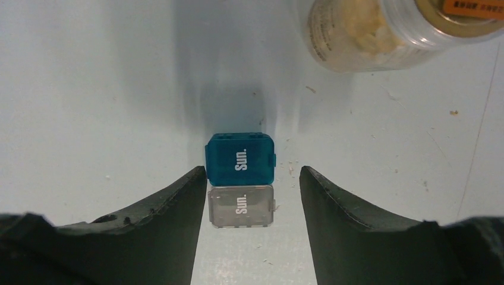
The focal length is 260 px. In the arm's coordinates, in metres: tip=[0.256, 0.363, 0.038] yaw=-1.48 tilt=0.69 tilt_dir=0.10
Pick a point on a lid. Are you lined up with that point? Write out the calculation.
Lid: at (240, 204)
Going straight down, the gripper lands at: (253, 172)
Gap right in the image ≈ -0.008 m
Gap up in the image ≈ -0.021 m
Image right, in the arm's axes = (cos(yaw), sin(yaw)) = (cos(-1.48), sin(-1.48)) = (0.091, -0.996)
Image up, in the arm's axes = (-sin(yaw), cos(yaw)) = (0.996, 0.091)
Move = gap right × image right + gap up × image up = -0.008 × (0.091, -0.996) + (-0.021) × (0.996, 0.091) = (-0.022, 0.006) m
Goal = tip + move = (0.256, 0.363) + (-0.022, 0.006) = (0.234, 0.369) m
Distance to move = √((-0.022)² + 0.006²) = 0.023 m
Lined up (within 0.02 m)? 0.023 ≥ 0.02, so no
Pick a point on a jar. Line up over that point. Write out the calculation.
Jar: at (369, 35)
Going straight down, the gripper lands at: (253, 172)
Gap right in the image ≈ 0.043 m
Gap up in the image ≈ 0.066 m
Image right, in the arm's axes = (cos(yaw), sin(yaw)) = (cos(-1.48), sin(-1.48)) = (0.091, -0.996)
Image up, in the arm's axes = (-sin(yaw), cos(yaw)) = (0.996, 0.091)
Move = gap right × image right + gap up × image up = 0.043 × (0.091, -0.996) + 0.066 × (0.996, 0.091) = (0.070, -0.037) m
Goal = tip + move = (0.256, 0.363) + (0.070, -0.037) = (0.326, 0.326) m
Distance to move = √(0.070² + (-0.037)²) = 0.079 m
Already lined up (within 0.02 m)? 0.079 ≥ 0.02, so no
